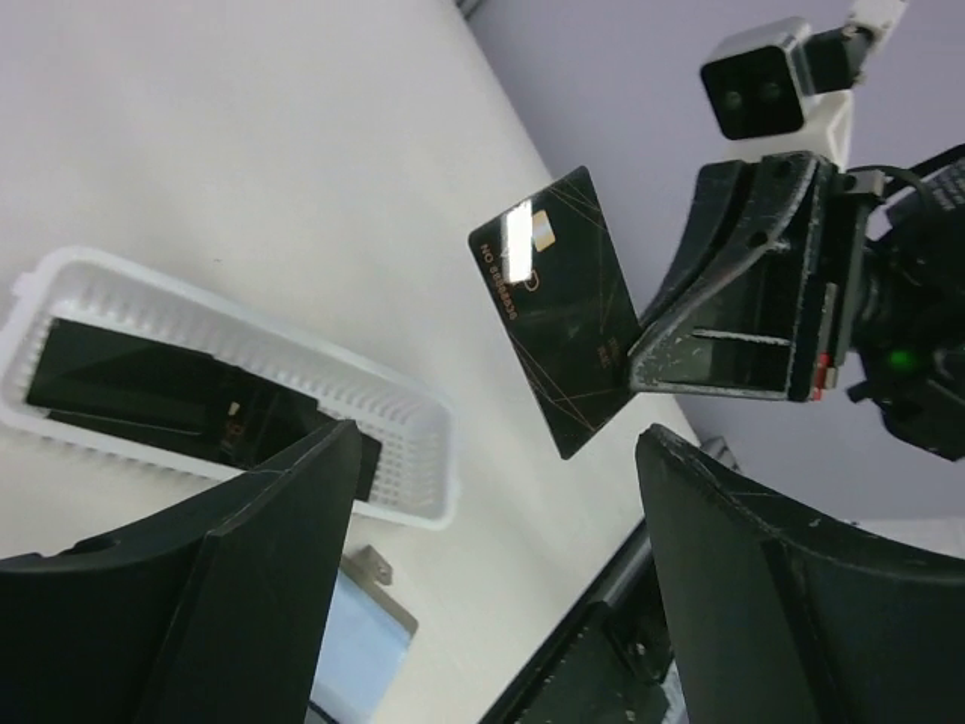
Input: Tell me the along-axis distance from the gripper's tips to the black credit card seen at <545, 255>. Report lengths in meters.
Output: Roughly 0.066 m ahead of the tips.
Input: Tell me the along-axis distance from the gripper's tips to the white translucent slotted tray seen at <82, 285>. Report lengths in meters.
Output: Roughly 0.164 m ahead of the tips.
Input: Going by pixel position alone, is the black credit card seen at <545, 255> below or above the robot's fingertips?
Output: In the 2D image, the black credit card seen at <545, 255> is above the robot's fingertips.
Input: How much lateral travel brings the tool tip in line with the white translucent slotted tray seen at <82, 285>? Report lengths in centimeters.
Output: About 23.5 cm to the left, I think.
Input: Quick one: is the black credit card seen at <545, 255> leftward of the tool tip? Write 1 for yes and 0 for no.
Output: 0
